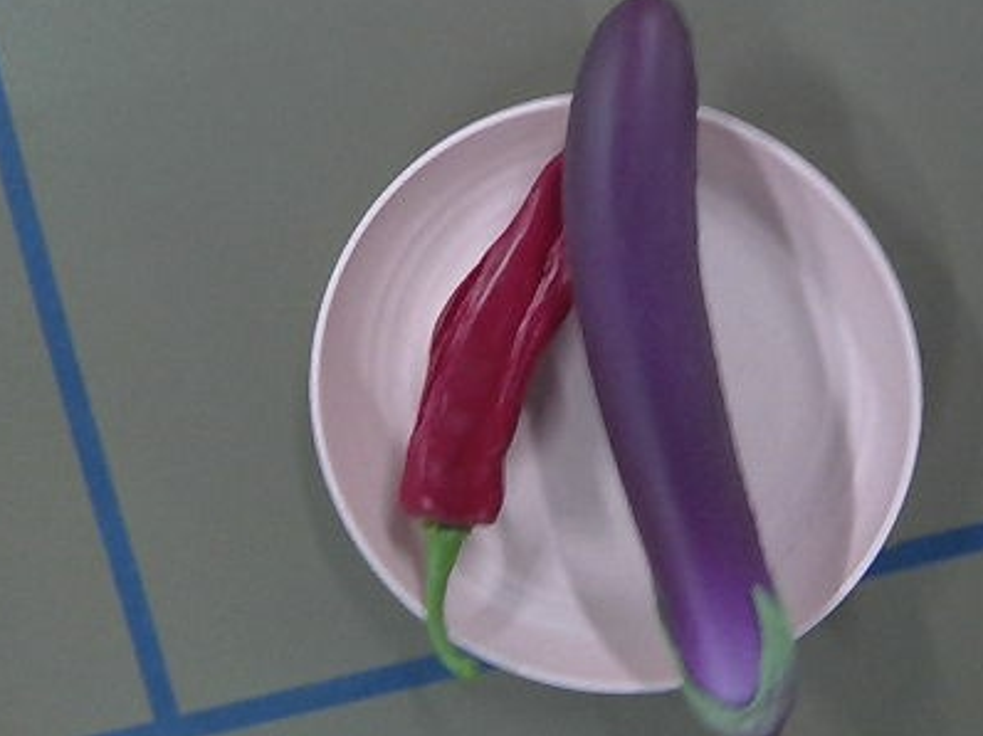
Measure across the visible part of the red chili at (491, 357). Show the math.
Physical span: about 14.9 cm
Edge pixels: (426, 608), (539, 173)
Span in pixels = sqrt((539 - 426)^2 + (608 - 173)^2) = 449 px
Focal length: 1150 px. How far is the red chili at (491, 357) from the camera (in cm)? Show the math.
Distance = focal length * physical span / span in pixels = 1150 * 14.9 / 449 = 38.2 cm
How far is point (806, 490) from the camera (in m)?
0.386
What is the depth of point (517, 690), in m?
0.409
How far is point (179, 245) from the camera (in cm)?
41.9
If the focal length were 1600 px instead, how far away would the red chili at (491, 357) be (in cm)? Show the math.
Distance = focal length * physical span / span in pixels = 1600 * 14.9 / 449 = 53.1 cm
